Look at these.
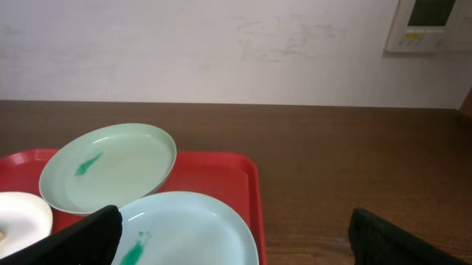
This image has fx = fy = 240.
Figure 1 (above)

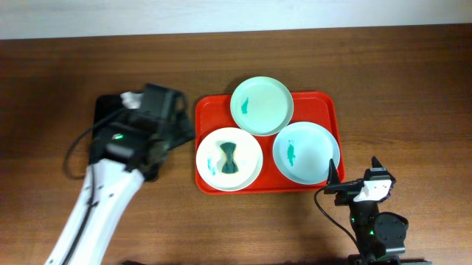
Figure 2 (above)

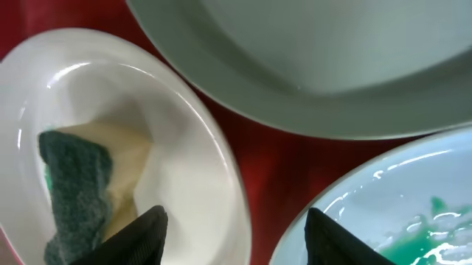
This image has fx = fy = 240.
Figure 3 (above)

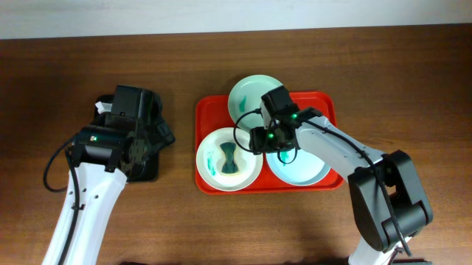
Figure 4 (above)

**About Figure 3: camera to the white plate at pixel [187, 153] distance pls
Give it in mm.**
133 mm.

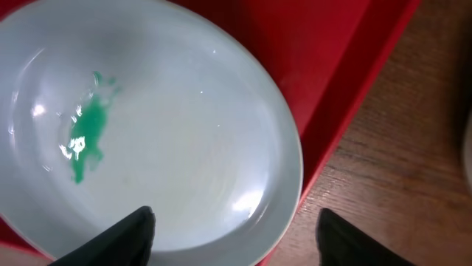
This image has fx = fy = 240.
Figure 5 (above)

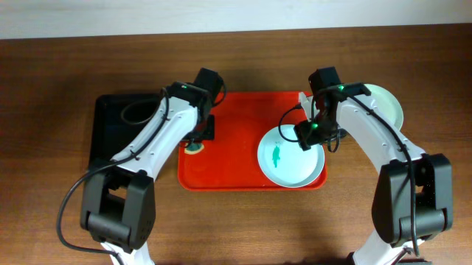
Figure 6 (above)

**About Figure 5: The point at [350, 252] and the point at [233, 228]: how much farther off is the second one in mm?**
It's 90 mm deeper.

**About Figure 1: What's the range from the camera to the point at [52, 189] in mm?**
324 mm or so.

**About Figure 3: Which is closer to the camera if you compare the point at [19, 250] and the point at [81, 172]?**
the point at [81, 172]

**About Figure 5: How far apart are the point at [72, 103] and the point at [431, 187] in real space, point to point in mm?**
230 mm or so.

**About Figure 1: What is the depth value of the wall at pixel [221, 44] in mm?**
563 mm.

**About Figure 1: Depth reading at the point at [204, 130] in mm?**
508 mm from the camera.

